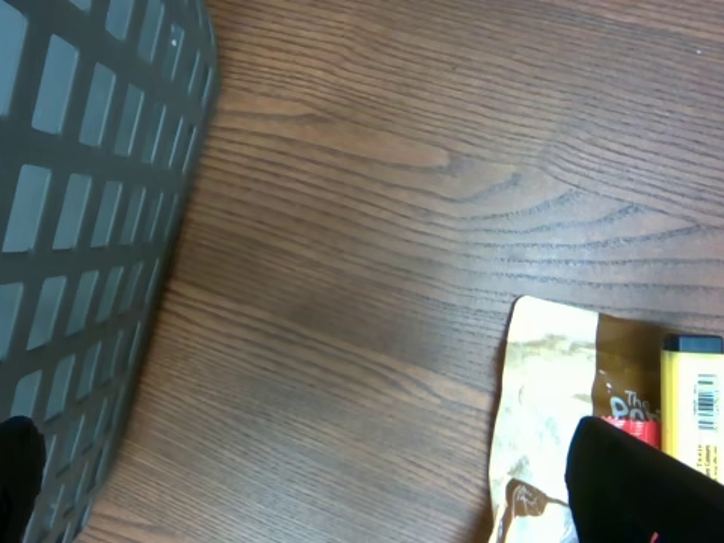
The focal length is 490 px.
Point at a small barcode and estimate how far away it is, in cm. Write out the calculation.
Location: (706, 386)
Edges: (706, 374), (706, 430)
Apparent size = 430 - 374 = 56 px
Physical size ≈ 2.5 cm
Distance from the camera = focal length * physical size / apparent size = 490 * 2.5 / 56 = 21.9 cm
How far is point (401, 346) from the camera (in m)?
0.286
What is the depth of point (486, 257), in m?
0.274
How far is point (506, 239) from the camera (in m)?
0.272
